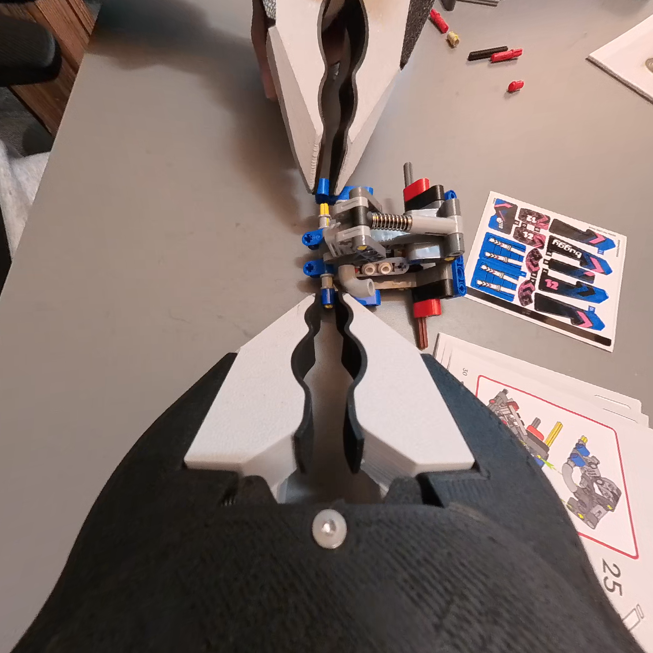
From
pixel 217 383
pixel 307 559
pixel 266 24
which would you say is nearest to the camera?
pixel 307 559

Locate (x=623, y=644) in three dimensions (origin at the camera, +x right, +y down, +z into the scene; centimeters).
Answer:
(4.2, 4.5, 4.2)

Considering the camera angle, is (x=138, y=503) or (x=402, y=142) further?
(x=402, y=142)

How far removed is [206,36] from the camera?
229 mm

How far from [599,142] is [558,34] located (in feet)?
0.381

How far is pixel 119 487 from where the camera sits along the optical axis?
59mm

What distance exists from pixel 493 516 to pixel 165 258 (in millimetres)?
186

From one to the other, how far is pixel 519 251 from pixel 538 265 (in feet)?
0.042

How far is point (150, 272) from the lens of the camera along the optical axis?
0.168m

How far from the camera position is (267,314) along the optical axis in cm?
16.1

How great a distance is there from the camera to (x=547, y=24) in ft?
0.790

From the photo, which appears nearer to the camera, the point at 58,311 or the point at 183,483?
the point at 183,483

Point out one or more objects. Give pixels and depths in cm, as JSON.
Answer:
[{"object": "blue connector", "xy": [327, 295], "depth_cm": 14.8}]

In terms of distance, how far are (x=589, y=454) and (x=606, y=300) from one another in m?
0.090

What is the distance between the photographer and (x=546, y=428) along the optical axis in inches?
5.36

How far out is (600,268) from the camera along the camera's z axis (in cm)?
17.2

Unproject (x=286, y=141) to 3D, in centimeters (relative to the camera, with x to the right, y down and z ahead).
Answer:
(-2.8, -12.6, 19.9)

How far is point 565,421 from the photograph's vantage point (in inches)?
5.48
